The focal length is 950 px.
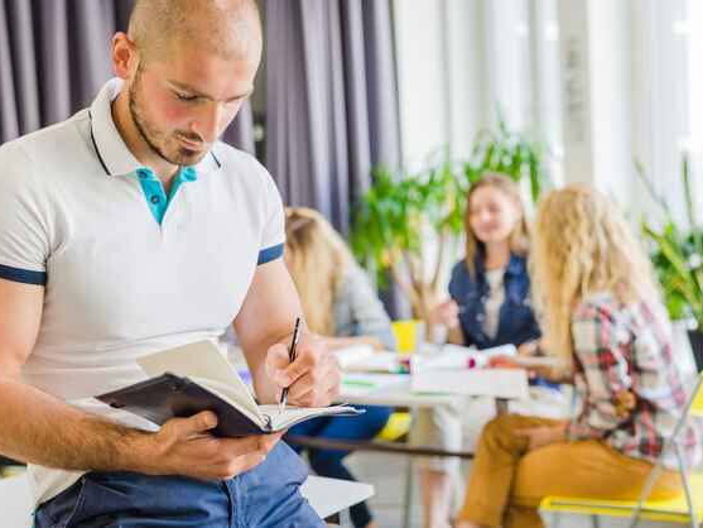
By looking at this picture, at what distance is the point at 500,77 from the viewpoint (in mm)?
6043

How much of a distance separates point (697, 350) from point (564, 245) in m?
1.04

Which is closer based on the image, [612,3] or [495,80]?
[612,3]

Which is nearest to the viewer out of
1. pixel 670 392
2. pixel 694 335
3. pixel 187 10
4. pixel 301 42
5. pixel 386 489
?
pixel 187 10

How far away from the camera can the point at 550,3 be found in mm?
5424

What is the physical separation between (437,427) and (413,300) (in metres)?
1.98

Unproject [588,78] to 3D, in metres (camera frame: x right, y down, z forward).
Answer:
(1.18, -0.92, 4.69)

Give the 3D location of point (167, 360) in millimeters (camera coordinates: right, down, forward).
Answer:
(-259, 136, 1331)

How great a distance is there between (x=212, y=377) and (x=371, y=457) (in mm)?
4017

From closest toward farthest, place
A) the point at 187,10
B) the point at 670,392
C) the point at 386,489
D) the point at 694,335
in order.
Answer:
the point at 187,10 < the point at 670,392 < the point at 694,335 < the point at 386,489

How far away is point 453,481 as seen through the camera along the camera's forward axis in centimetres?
382

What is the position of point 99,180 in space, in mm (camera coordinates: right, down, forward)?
(-412, -137, 1548)

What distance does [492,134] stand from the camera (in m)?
5.36

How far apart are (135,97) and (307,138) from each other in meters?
4.09

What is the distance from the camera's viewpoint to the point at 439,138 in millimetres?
6249

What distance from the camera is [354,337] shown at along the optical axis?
3752 millimetres

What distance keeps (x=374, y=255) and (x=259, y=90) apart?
51.9 inches

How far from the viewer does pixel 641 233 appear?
4.25 meters

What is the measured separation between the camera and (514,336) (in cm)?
398

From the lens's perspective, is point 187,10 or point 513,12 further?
point 513,12

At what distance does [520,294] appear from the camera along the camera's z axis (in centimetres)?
396

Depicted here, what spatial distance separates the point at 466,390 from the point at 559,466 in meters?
0.35

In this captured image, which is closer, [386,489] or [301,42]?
[386,489]
